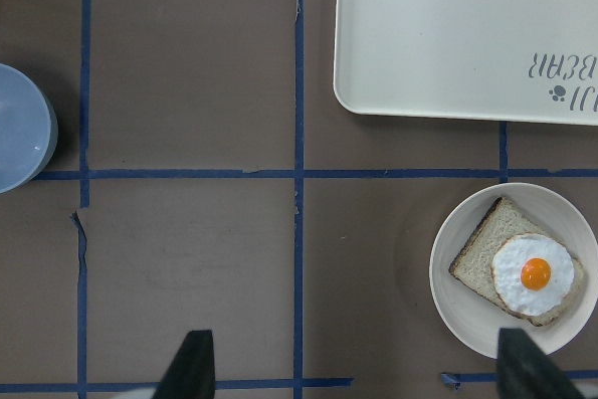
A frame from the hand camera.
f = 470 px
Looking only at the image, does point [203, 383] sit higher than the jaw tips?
no
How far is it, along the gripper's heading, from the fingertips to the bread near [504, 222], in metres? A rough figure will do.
0.36 m
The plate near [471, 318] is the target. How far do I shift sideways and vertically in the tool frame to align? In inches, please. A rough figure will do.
6 in right and 6 in down
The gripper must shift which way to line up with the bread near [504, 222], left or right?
right
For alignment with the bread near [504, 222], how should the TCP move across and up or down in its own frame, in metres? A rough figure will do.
0.20 m right and 0.04 m down
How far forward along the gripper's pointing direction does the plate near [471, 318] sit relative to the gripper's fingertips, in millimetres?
358 mm
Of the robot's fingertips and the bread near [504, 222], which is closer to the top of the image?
the bread near [504, 222]
